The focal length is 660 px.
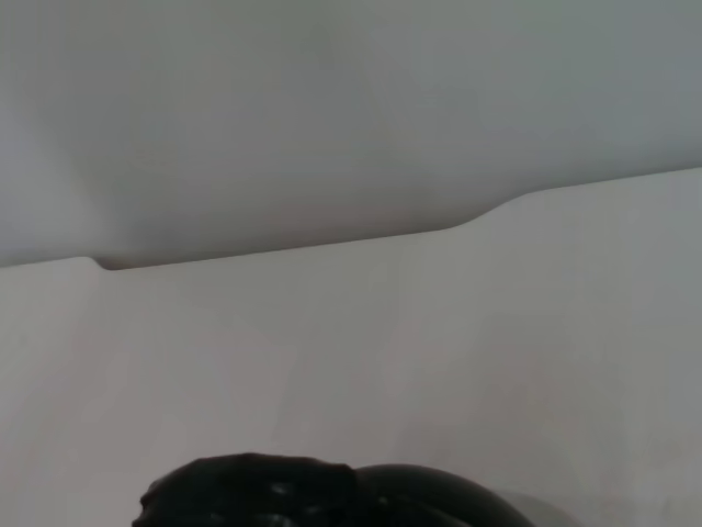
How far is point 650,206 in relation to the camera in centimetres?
38.0

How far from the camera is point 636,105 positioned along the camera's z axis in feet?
1.252

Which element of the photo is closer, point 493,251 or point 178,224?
point 493,251

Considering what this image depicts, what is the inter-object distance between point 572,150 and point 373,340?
0.170m

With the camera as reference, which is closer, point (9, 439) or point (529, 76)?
point (529, 76)

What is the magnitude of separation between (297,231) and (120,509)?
0.242 meters

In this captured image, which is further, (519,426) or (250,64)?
(250,64)

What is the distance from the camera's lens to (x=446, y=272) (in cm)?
41.3

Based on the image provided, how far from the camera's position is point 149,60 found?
44.5 cm

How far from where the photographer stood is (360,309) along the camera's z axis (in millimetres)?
422

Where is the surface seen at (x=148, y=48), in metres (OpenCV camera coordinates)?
(-0.137, -0.141, 0.438)

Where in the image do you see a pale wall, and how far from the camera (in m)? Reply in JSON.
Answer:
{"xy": [330, 110], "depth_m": 0.436}

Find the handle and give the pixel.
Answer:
[253,495]

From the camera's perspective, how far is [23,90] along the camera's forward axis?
499 millimetres

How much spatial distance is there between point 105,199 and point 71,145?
0.189ft

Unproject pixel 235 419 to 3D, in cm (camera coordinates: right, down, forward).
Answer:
(-7.4, 9.3, 40.1)

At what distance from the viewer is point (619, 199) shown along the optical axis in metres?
0.394

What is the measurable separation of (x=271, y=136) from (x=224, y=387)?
175 millimetres

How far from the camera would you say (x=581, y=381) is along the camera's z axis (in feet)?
1.054
